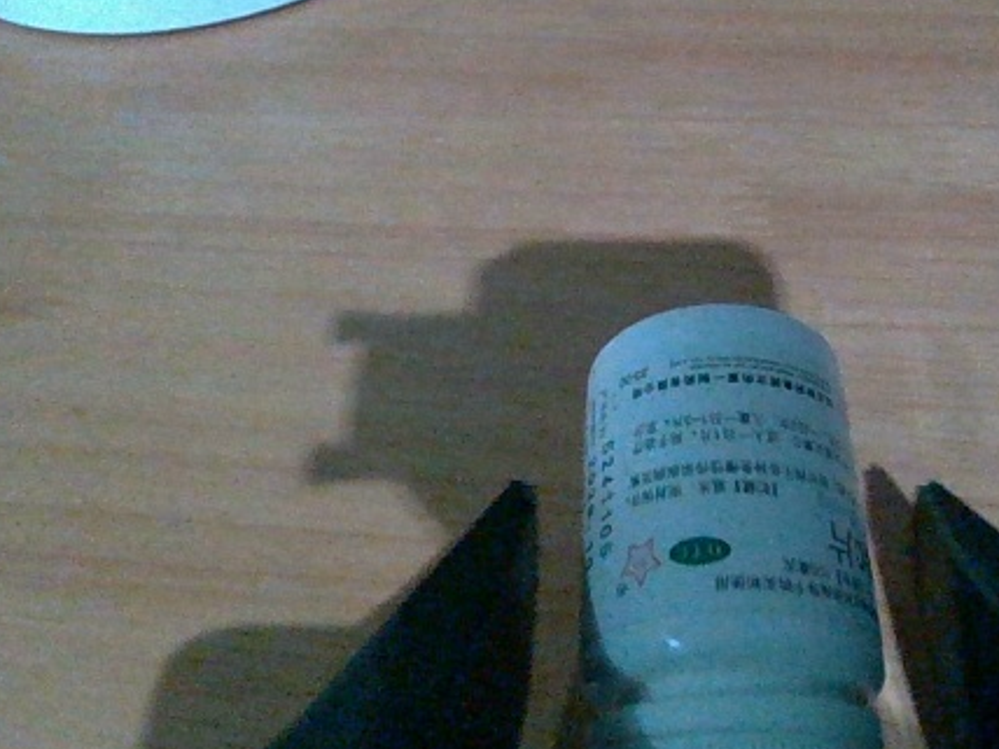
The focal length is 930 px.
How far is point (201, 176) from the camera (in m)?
0.16
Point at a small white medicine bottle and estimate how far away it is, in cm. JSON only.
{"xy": [731, 635], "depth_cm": 8.0}
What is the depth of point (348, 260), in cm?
14.7
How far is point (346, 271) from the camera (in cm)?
14.6
